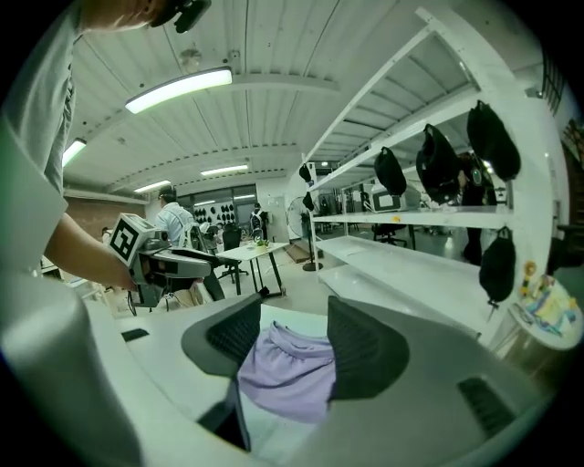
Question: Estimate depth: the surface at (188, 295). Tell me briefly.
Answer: In camera coordinates, the surface at (188, 295) has a depth of 40.4 in.

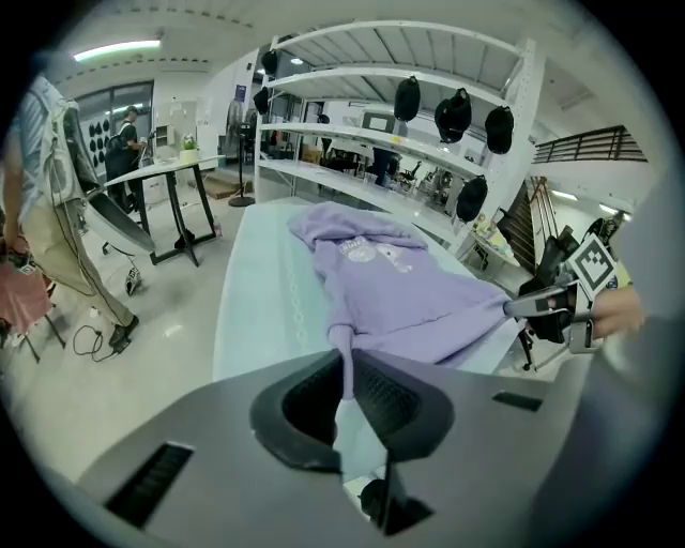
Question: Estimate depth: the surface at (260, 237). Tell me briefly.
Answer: In camera coordinates, the surface at (260, 237) has a depth of 13.1 in.

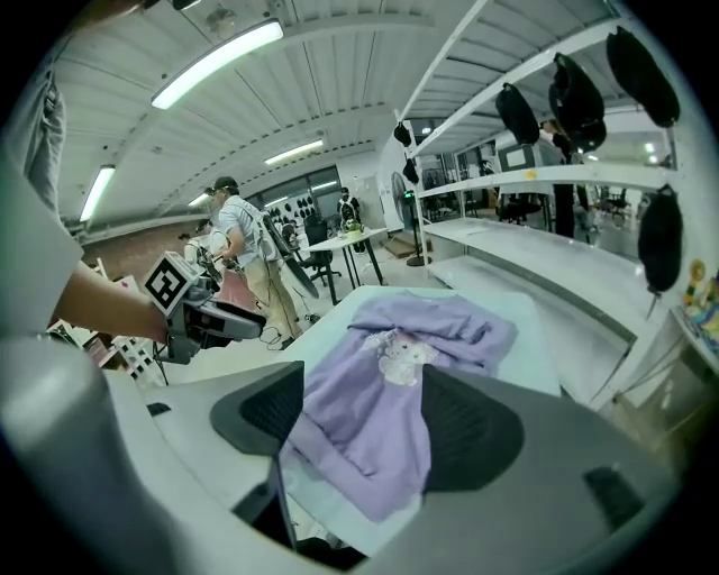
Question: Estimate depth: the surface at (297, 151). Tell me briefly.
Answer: In camera coordinates, the surface at (297, 151) has a depth of 104.6 in.

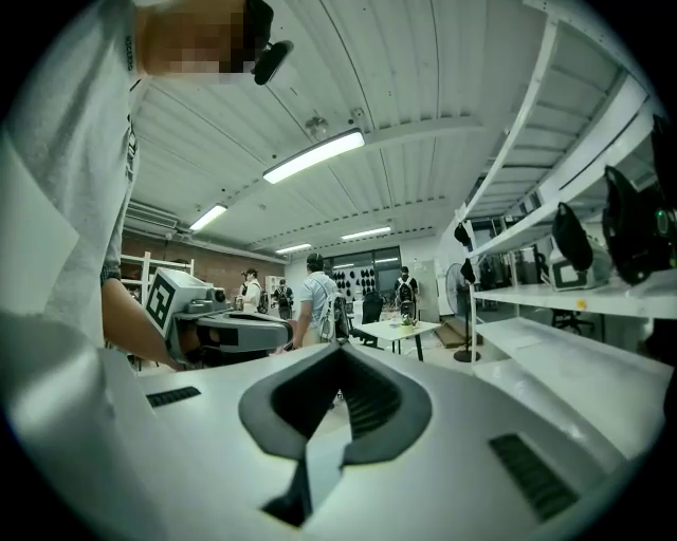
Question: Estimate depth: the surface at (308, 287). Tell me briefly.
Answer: In camera coordinates, the surface at (308, 287) has a depth of 52.1 in.

